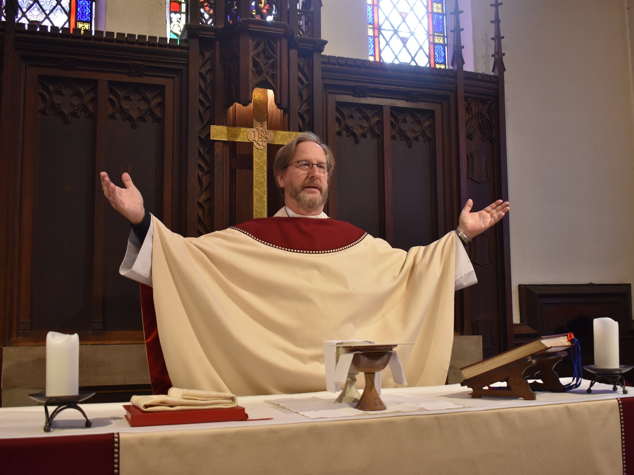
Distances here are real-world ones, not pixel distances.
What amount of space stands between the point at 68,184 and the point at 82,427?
265 cm

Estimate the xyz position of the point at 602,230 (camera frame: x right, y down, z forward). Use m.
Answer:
(2.69, -0.07, 5.82)

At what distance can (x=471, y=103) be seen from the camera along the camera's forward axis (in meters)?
4.96

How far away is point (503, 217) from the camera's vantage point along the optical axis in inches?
177

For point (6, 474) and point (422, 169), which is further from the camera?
point (422, 169)

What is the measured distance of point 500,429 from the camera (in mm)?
1988

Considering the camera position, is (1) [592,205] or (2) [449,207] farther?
(1) [592,205]

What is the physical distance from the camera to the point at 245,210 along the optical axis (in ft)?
14.3

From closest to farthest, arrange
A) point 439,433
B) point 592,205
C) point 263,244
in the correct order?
point 439,433 < point 263,244 < point 592,205

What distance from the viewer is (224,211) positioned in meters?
4.30

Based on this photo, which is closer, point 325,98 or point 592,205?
point 325,98

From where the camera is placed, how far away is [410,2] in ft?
20.4

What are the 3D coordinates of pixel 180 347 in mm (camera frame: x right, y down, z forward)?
(-699, 563, 3173)

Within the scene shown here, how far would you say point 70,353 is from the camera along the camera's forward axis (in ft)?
6.12

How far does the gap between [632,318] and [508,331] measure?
182 cm

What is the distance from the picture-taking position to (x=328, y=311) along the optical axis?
3470mm

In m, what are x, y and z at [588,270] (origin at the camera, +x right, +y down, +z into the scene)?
(2.53, 0.31, 5.74)

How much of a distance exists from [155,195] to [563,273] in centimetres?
370

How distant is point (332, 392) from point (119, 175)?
2.45 meters

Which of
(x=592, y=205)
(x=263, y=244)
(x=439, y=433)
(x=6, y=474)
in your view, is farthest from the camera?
(x=592, y=205)

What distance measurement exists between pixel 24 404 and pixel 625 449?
3096mm

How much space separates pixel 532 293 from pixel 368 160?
6.58ft

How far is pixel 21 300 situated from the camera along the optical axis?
3907 mm
